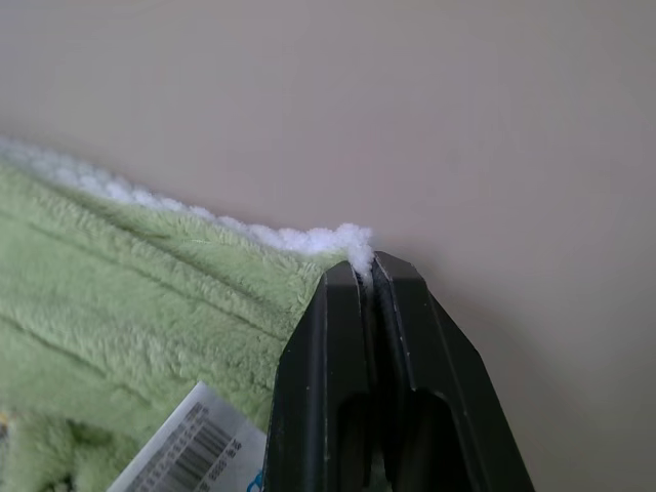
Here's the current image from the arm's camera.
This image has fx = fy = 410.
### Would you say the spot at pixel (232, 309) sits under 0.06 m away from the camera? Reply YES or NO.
NO

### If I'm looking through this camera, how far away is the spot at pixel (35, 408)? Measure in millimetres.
77 mm

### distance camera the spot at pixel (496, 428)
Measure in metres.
0.057 m

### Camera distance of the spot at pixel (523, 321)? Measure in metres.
0.100 m

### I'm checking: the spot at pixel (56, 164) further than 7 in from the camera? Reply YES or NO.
NO

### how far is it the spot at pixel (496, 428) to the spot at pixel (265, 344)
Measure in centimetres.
4.8 cm

